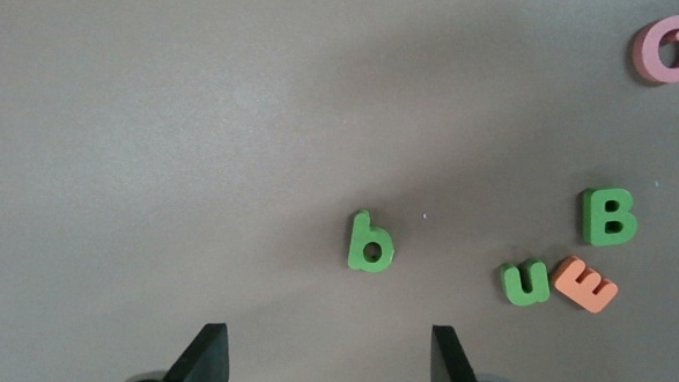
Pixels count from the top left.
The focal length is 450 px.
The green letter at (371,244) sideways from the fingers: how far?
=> 0.7 inches to the right
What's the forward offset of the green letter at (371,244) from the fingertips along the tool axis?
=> approximately 3.6 inches
